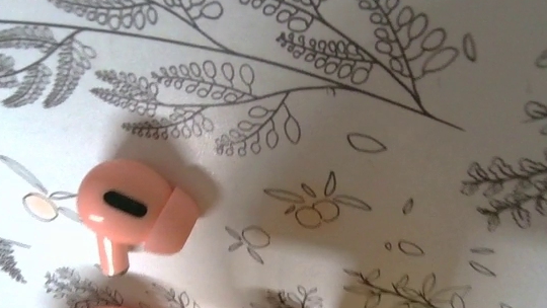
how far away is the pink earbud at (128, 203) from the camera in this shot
Close to 7 centimeters.
